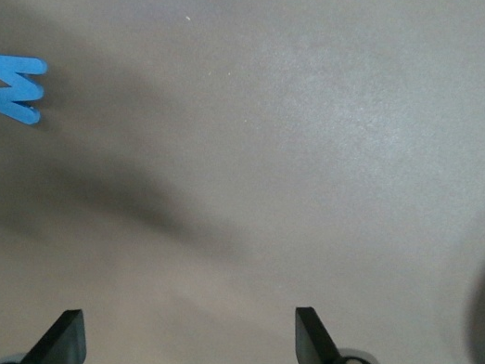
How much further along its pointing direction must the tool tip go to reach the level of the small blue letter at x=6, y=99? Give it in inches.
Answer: ~2.4 inches
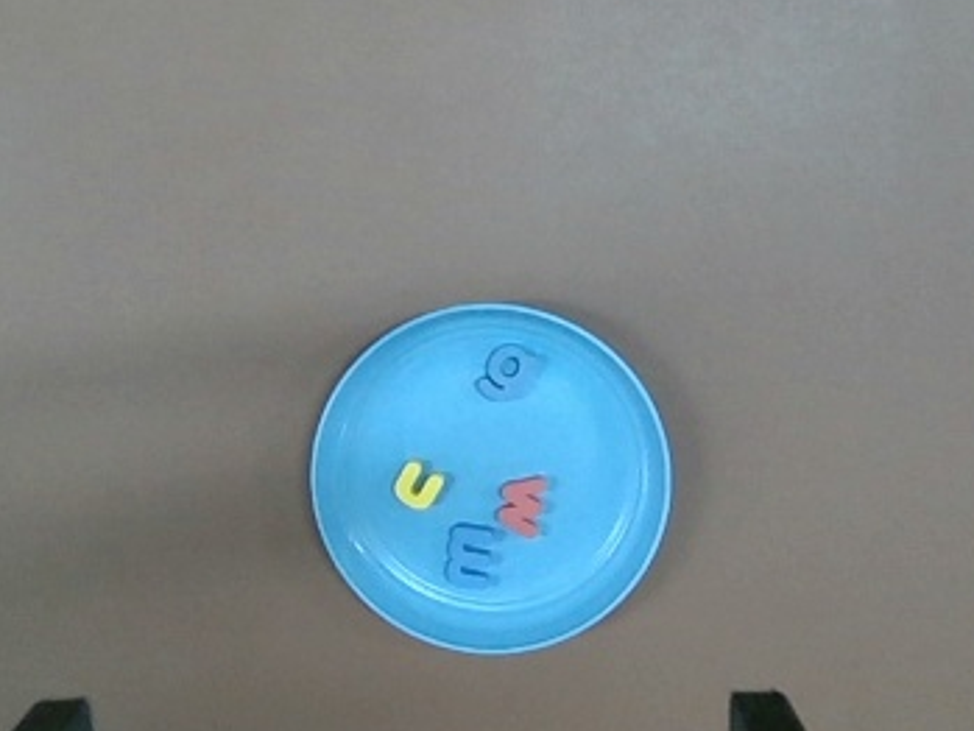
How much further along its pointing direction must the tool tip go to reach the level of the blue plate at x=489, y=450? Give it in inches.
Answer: ~17.4 inches
